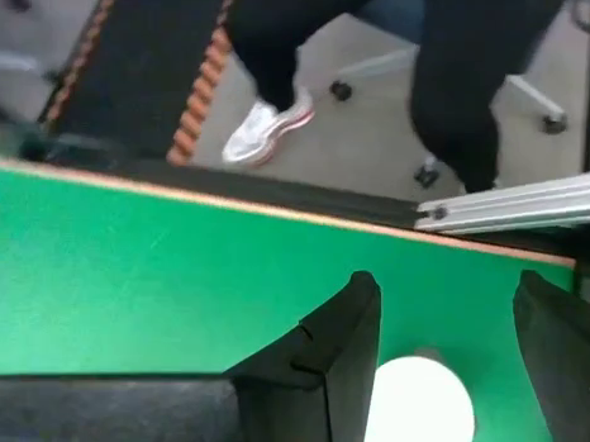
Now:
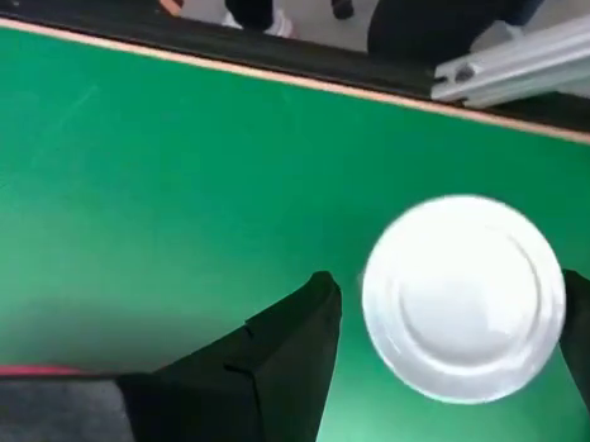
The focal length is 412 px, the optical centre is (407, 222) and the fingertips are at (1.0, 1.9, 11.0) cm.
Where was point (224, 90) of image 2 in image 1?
[264, 227]
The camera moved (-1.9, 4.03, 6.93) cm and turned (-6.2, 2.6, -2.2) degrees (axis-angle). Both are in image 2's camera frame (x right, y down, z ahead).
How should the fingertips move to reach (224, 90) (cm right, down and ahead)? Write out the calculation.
Match in image 1: (264, 227)
Lens distortion: small
Corrected for the turn = (264, 227) rotated by (6.2, -2.6, 2.2) degrees = (243, 176)
Parallax in y = 176 - 90 = 86 px
Pixels from centre = 176 - 222 = -46 px
Depth = (focal length * move down - pixels from centre * move ahead) / parallax = (412 * 4.03 - (-46) * 6.93) / 86 = (1660.36 - (-318.78)) / 86 = 1979.14 / 86 = 23.0 cm
Right of the camera = (x - centre x) * depth / focal length = (224 - 407) * 23.0 / 412 = -10.2 cm
Down from the camera = (y - centre y) * depth / focal length = (90 - 222) * 23.0 / 412 = -7.4 cm
From the fingertips = (right, down, depth) - fingertips = (-10.2, -7.4, 23.0) - (1.0, 1.9, 11.0) = (-11.2, -9.3, 12.0) cm
Is that point where the fingertips would close? no
